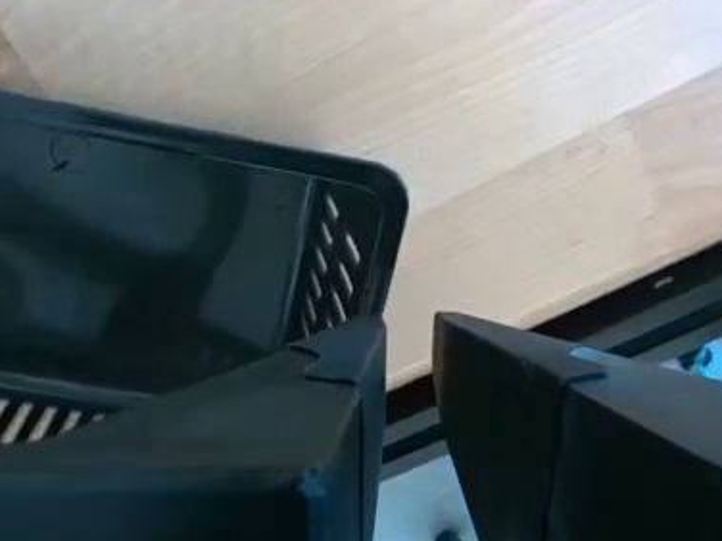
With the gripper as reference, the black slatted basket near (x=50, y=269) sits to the left.
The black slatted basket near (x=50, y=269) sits 18.4 centimeters from the camera.
